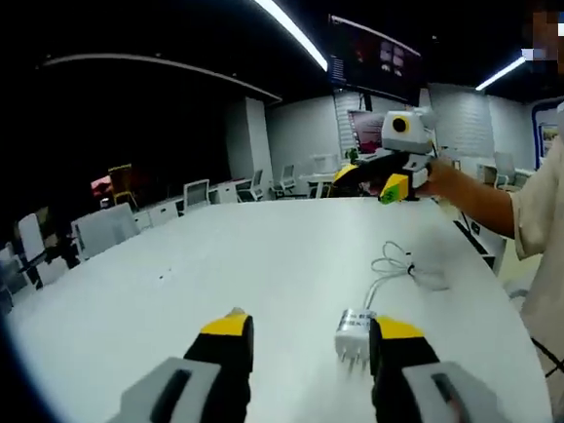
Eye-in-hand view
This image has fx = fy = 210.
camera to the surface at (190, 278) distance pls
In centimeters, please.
36.4 centimeters
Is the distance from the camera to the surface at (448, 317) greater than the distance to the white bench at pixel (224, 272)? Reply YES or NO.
NO
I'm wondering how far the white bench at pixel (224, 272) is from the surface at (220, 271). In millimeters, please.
12 millimeters
